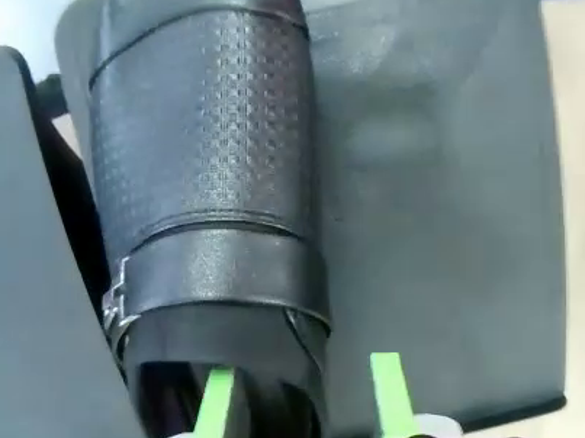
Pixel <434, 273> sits 23.3 centimetres from the camera.
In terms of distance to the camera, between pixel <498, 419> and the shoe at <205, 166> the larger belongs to pixel <498, 419>.
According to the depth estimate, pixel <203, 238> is 15.2 centimetres from the camera.
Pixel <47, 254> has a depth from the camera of 23.5 centimetres.
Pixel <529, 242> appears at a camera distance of 22.8 centimetres.
